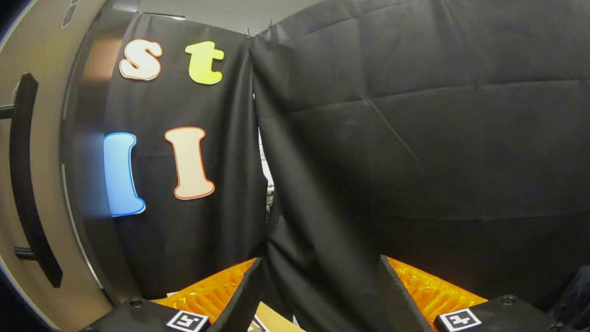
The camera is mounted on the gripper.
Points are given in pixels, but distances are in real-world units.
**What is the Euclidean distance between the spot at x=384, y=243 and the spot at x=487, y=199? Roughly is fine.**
~33 centimeters

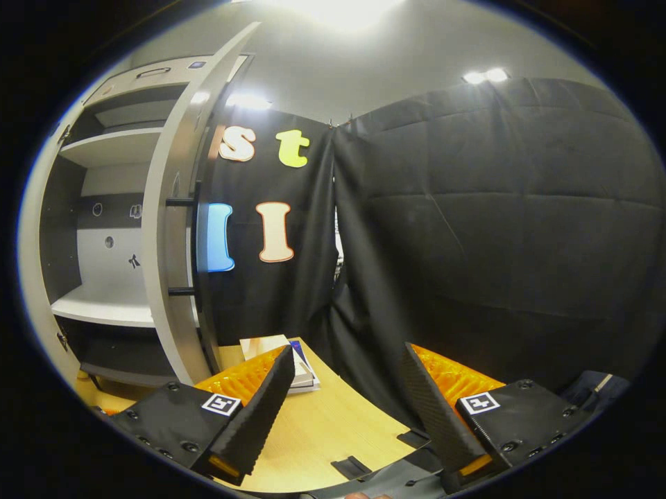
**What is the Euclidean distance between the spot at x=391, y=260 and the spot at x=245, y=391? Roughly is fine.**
~80 centimeters

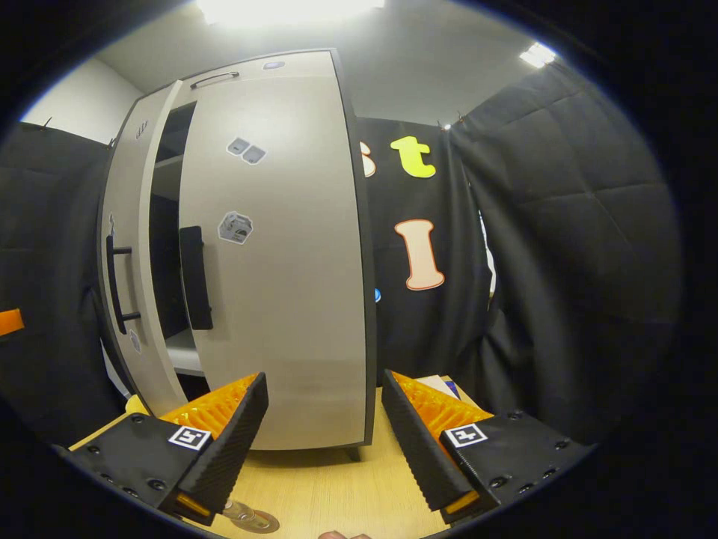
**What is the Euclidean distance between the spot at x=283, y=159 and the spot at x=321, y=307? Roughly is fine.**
~23 centimeters

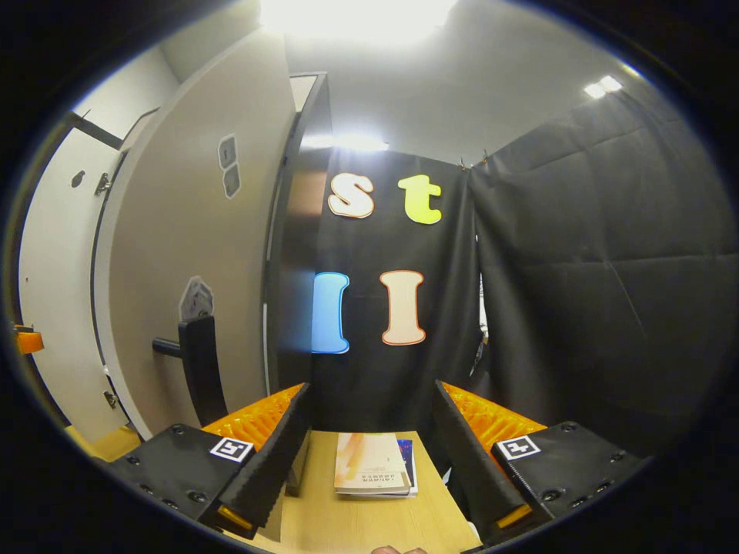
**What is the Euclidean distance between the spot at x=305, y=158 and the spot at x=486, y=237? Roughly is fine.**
~79 centimeters

